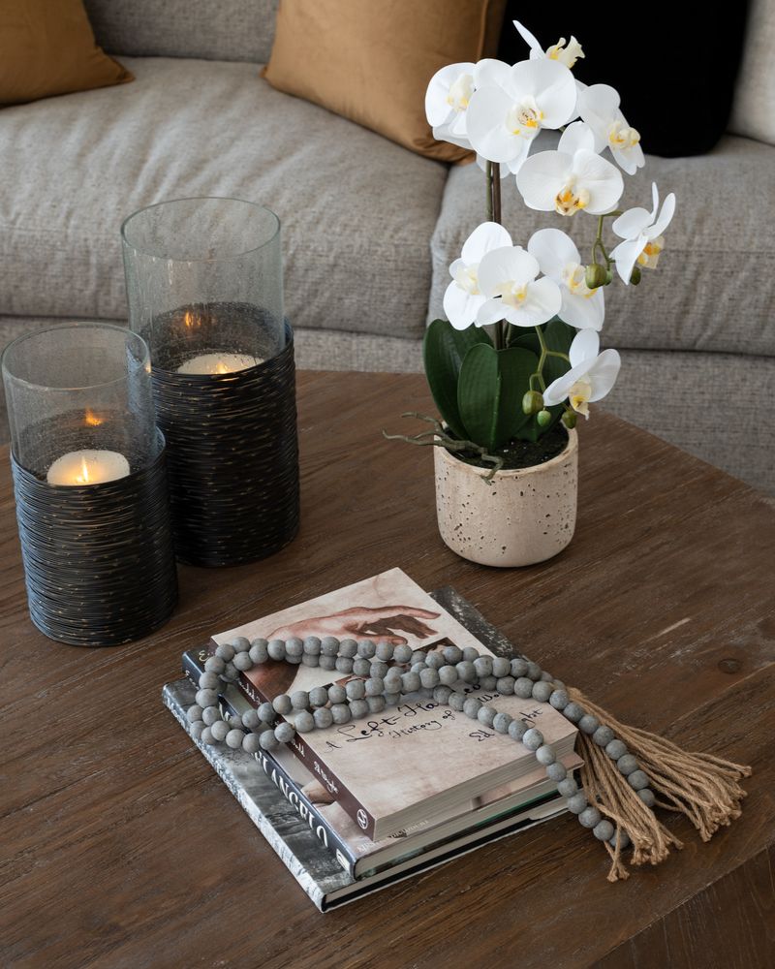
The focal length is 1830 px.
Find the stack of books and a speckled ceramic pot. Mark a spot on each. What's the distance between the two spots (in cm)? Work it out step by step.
Stack of books: at (382, 755), depth ≈ 133.2 cm
Speckled ceramic pot: at (507, 508), depth ≈ 155.8 cm
Offset in the image plane ≈ 20.6 cm
Depth offset = 155.8 - 133.2 = 22.6 cm
Distance = √(offset in the image plane² + depth offset²) = √(20.6² + 22.6²) = 30.6 cm
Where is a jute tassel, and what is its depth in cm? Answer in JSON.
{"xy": [666, 782], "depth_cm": 135.4}
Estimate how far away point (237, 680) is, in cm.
142.4
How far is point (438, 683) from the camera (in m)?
1.389
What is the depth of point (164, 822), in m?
1.342
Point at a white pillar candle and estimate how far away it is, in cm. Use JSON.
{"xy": [219, 363], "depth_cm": 157.7}
